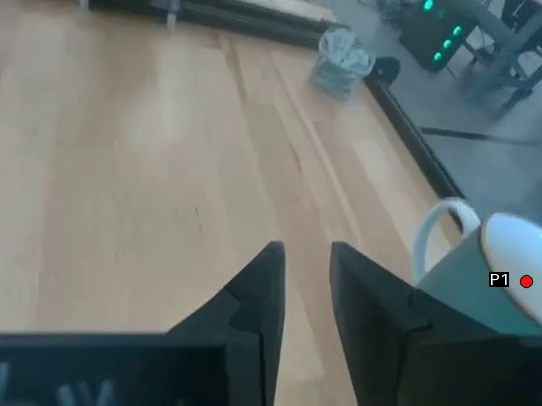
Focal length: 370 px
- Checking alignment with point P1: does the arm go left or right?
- Right.
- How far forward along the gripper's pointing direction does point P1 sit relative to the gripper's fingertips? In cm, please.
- About 10.4 cm.
